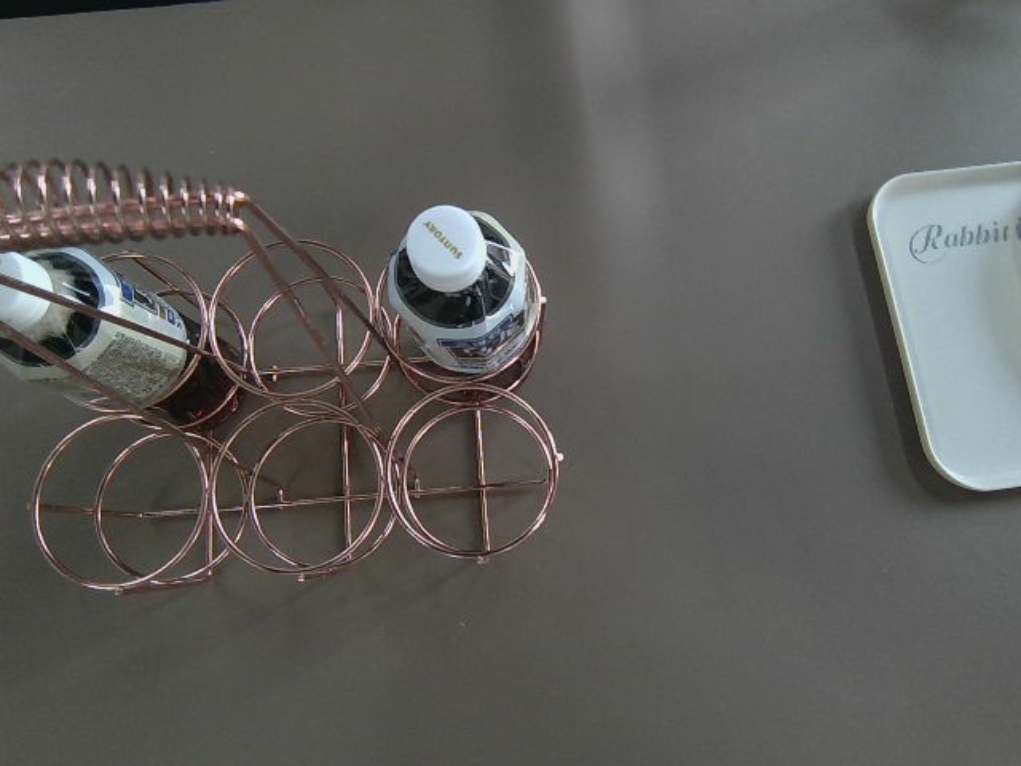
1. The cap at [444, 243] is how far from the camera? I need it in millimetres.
293 millimetres from the camera.
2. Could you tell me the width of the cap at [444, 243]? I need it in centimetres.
About 3.0 centimetres across.
